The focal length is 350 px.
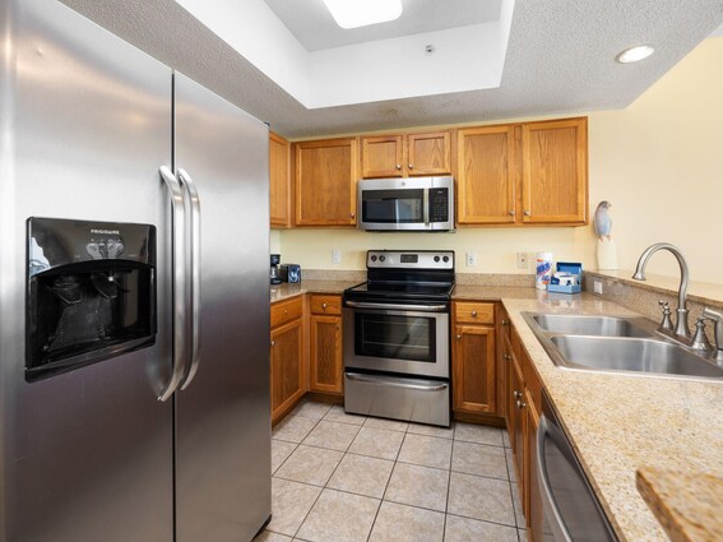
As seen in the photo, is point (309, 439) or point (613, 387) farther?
point (309, 439)

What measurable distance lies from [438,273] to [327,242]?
3.53ft

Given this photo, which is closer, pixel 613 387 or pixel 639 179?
pixel 613 387

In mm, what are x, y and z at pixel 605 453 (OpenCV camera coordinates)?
(412, 308, 568)

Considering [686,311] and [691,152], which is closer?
[686,311]

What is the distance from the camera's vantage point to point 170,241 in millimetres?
1008

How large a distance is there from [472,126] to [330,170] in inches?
45.2

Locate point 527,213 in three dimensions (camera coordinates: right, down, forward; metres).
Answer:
(1.20, -0.41, 2.45)

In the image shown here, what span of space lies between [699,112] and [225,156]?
10.3 feet

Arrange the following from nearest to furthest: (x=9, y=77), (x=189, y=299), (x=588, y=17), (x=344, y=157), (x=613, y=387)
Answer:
(x=9, y=77), (x=613, y=387), (x=189, y=299), (x=588, y=17), (x=344, y=157)

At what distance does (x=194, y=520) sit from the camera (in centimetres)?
113

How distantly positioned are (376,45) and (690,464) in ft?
8.86

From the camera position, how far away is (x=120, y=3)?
150 cm

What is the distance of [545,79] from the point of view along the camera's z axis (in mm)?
2037

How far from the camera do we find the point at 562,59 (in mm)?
1810

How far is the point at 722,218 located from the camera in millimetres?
2321

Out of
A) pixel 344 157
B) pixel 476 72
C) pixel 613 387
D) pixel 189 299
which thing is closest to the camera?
pixel 613 387

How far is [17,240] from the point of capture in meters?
0.70

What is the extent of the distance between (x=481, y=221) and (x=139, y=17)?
223 centimetres

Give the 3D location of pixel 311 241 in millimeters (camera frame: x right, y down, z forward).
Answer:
(-455, -274, 3308)

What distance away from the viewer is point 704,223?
2.36 meters

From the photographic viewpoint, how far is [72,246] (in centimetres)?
79

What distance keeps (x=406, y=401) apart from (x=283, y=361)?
0.87 metres
